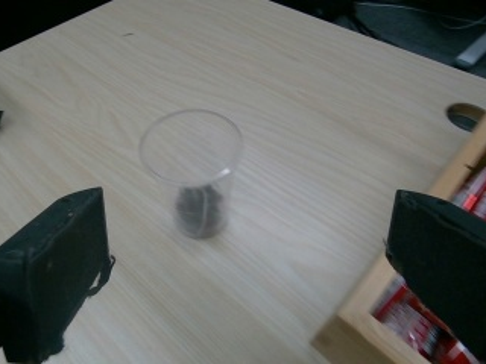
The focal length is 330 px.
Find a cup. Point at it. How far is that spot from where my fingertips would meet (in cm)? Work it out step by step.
Where the fingertips would meet: at (242, 201), depth: about 11.2 cm
Cup: at (192, 144), depth: about 25.6 cm
Forward = object depth - fingertip depth = 25.6 - 11.2 = 14.4 cm
Right of the fingertips: about -2.8 cm
Down from the fingertips: about -3.5 cm
Distance = sqrt(forward^2 + right^2 + down^2) = sqrt(14.4^2 + (-2.8)^2 + (-3.5)^2) = 15.1 cm
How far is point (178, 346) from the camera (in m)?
0.235
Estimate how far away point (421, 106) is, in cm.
37.9
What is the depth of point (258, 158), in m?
0.337
